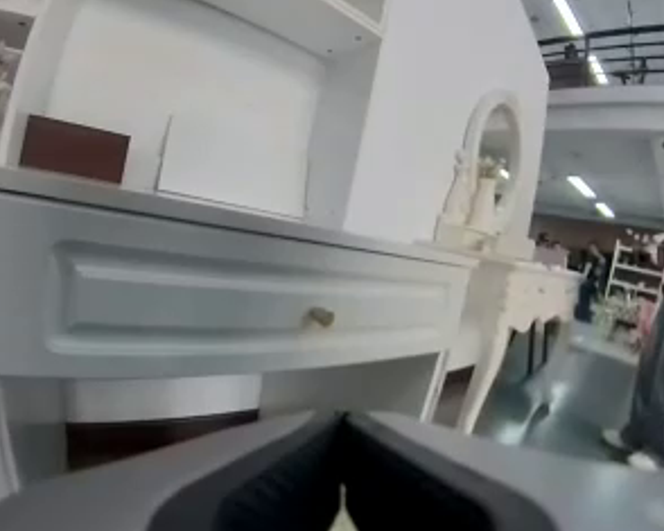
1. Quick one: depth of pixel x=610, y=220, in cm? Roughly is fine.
535 cm
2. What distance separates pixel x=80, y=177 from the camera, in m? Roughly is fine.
0.56 m
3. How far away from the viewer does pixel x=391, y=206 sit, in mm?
1237 mm
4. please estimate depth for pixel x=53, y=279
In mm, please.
220 mm
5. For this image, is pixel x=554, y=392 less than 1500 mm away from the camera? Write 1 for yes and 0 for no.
0
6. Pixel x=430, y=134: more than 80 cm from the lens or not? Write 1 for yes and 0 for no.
1
